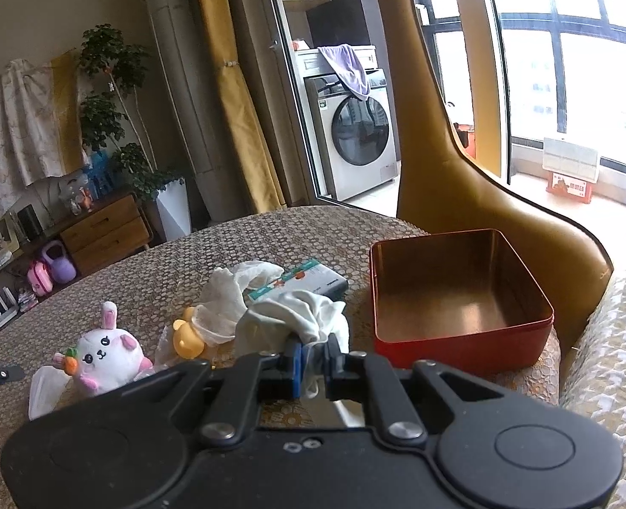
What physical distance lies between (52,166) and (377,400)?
6.829 feet

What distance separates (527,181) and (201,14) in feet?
7.494

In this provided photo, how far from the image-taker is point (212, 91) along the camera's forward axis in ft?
5.032

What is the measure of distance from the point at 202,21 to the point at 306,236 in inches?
59.88

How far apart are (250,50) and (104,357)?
5.269 ft

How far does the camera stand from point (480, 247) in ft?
1.244

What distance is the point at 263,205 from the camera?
1766 millimetres

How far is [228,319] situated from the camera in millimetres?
384

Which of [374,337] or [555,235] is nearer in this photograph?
[374,337]

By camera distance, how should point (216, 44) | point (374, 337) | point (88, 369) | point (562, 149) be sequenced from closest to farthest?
point (374, 337) < point (88, 369) < point (216, 44) < point (562, 149)

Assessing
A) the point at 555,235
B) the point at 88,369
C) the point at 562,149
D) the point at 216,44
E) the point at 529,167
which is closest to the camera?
the point at 88,369

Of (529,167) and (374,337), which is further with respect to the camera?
(529,167)

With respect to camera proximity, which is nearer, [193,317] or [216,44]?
[193,317]

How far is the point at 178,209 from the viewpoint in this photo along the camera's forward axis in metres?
1.784

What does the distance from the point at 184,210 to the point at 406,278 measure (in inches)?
67.75

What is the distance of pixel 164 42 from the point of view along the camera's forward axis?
1332 millimetres

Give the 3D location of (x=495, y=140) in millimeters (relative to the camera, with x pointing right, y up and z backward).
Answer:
(532, 336, -774)

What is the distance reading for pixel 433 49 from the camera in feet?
6.901

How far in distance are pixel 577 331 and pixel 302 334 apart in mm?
643

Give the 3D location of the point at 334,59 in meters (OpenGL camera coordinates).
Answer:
(0.129, 1.168, -1.635)

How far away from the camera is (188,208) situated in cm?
186.9

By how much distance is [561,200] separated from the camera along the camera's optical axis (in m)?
1.532

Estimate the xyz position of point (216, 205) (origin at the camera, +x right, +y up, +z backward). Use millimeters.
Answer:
(-589, 303, -1867)
